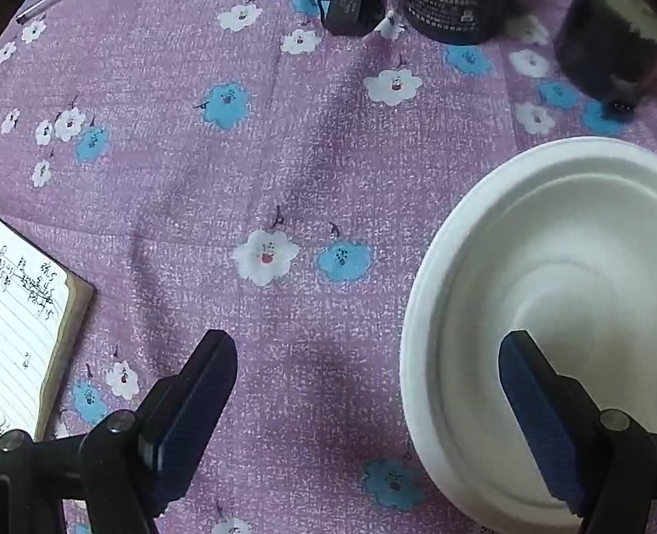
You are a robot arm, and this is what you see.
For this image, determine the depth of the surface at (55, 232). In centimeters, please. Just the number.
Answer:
19.2
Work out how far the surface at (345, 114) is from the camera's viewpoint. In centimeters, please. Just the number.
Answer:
18.0
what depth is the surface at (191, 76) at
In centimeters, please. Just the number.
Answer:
20.1
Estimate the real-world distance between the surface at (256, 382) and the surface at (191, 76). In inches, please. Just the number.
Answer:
6.2
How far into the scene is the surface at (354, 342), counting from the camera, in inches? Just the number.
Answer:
6.3
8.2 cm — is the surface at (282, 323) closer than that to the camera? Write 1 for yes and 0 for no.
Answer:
0
